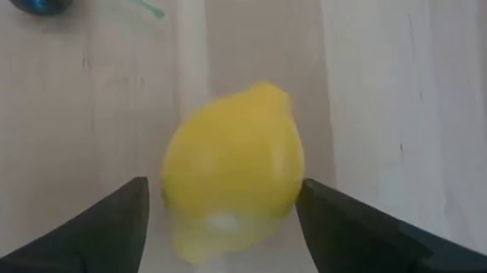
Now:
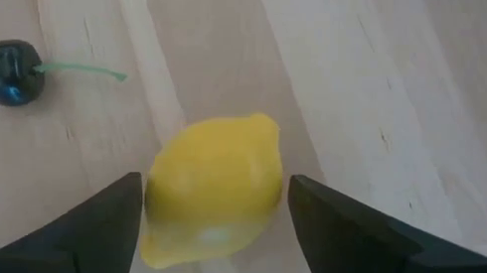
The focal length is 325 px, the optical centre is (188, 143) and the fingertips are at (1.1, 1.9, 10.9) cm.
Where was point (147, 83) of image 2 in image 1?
[183, 29]
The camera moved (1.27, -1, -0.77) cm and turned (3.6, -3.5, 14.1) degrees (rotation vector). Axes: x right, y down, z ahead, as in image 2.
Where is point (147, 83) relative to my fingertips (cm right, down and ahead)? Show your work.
Same point in image 1: (183, 29)
Lens distortion: small
Corrected for the turn = (183, 29) rotated by (-3.6, 3.5, -14.1) degrees = (178, 54)
Disparity in x = 178 - 147 = 31 px
Pixels from centre = 178 - 188 = -10 px
Depth = (focal length · move right - pixels from centre · move ahead) / disparity = (325 · 1.27 - (-10) · (-0.77)) / 31 = (412.75 - 7.7) / 31 = 405.05 / 31 = 13.1 cm
Right of the camera = (x - centre x) · depth / focal length = (147 - 188) · 13.1 / 325 = -1.7 cm
Down from the camera = (y - centre y) · depth / focal length = (83 - 143) · 13.1 / 325 = -2.4 cm
Offset = (right, down, depth) - fingertips = (-1.7, -2.4, 13.1) - (1.1, 1.9, 10.9) = (-2.8, -4.3, 2.2) cm
If I closed now, would that point be between the fingertips? no
